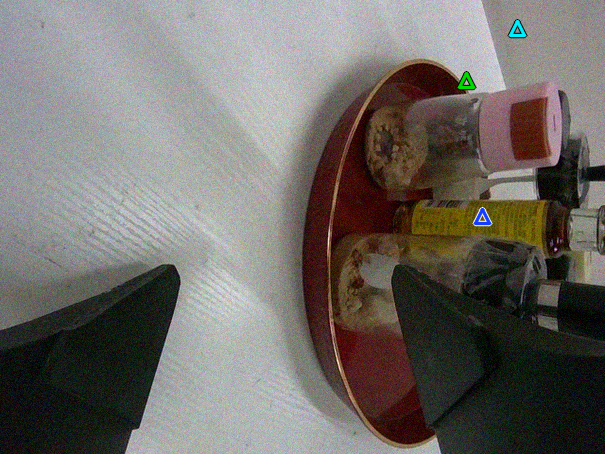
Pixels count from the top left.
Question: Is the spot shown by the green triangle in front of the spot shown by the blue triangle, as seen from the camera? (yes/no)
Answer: No.

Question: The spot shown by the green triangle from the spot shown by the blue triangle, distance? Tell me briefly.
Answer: They're about 24 cm apart.

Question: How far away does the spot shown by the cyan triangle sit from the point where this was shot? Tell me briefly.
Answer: Roughly 47 cm from the viewpoint.

